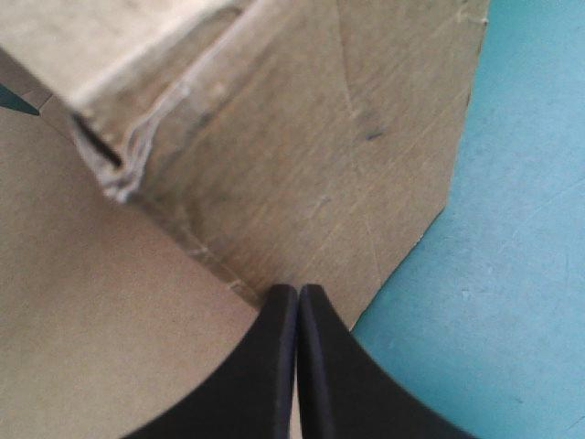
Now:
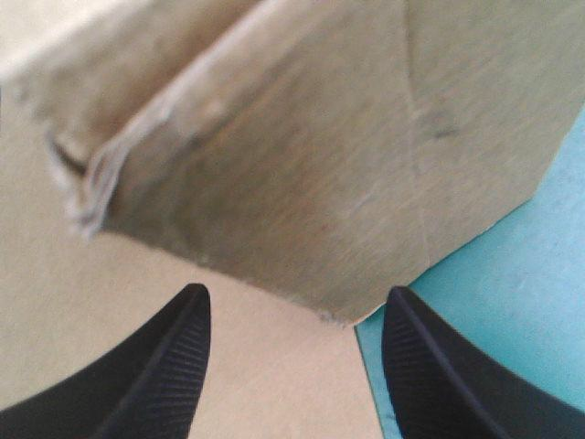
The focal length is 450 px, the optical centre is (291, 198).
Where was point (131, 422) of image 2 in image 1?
on the gripper
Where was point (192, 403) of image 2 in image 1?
on the gripper
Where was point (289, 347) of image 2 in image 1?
hidden
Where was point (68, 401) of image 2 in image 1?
on the gripper
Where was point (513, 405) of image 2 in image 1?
on the gripper
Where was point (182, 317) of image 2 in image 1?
on the gripper
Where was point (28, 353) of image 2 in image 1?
out of view
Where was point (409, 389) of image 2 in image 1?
on the gripper
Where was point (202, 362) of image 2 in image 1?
on the gripper
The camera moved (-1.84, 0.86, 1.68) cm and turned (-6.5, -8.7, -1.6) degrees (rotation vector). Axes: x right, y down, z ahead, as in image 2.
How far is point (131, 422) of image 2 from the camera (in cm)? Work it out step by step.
Match in image 1: it moves with the camera, so can't triangulate
Depth by eye ≈ 6.7 cm
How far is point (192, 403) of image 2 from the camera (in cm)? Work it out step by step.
Match in image 1: it moves with the camera, so can't triangulate
Depth by eye ≈ 10.6 cm
